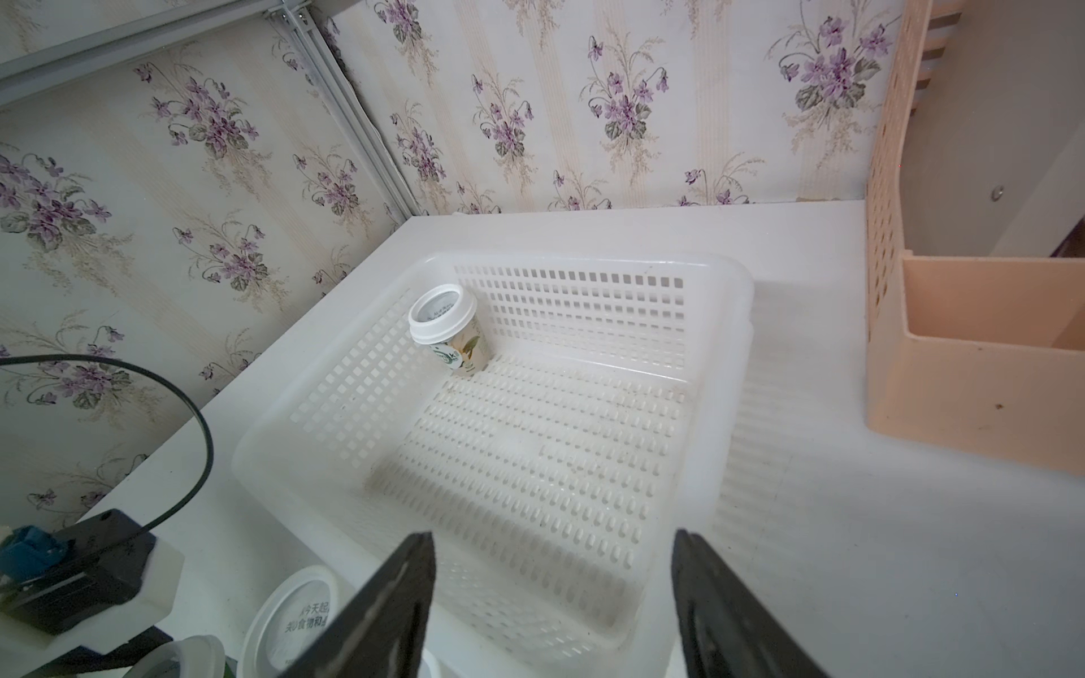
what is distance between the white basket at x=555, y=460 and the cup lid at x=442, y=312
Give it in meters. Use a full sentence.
The distance separating the white basket at x=555, y=460 and the cup lid at x=442, y=312 is roughly 0.18 m.
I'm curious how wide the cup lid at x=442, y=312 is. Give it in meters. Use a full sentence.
Side to side, the width of the cup lid at x=442, y=312 is about 0.07 m.
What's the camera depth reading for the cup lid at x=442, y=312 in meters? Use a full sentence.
The camera sees the cup lid at x=442, y=312 at a depth of 0.39 m.
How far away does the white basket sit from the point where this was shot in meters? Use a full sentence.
Relative to the camera, the white basket sits at a depth of 0.33 m.
